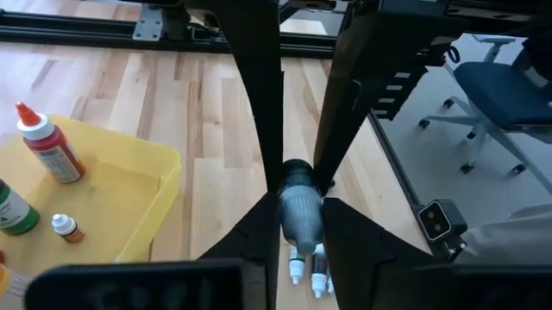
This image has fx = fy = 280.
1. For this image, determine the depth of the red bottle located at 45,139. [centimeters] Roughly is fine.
Around 30 centimeters.
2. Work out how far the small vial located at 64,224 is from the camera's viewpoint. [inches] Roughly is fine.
Roughly 11 inches.
